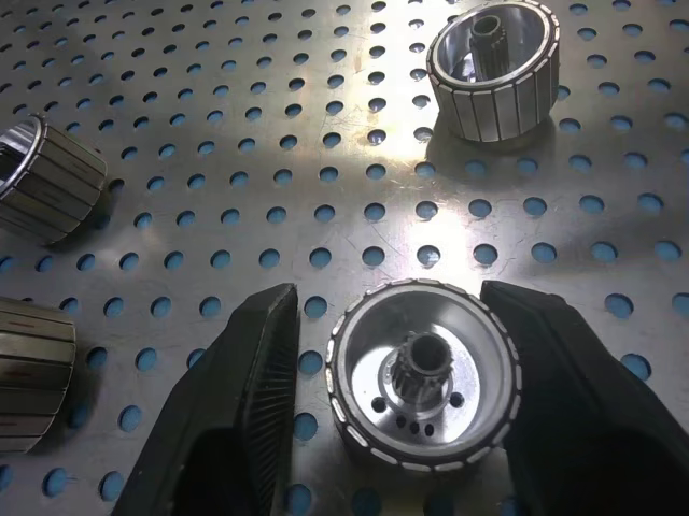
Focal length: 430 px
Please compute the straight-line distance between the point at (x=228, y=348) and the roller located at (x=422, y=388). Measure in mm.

37 mm

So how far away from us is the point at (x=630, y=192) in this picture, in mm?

117 mm

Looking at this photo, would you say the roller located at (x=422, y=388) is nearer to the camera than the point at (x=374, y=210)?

yes

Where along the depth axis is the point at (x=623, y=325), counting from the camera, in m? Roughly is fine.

0.10 m

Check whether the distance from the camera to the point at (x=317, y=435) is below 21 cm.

yes

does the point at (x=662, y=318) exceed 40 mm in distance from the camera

yes

